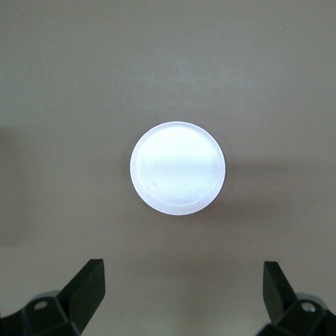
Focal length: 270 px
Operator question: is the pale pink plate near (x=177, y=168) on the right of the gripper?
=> no
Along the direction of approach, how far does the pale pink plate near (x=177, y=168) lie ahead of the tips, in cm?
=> Looks like 38.0 centimetres.
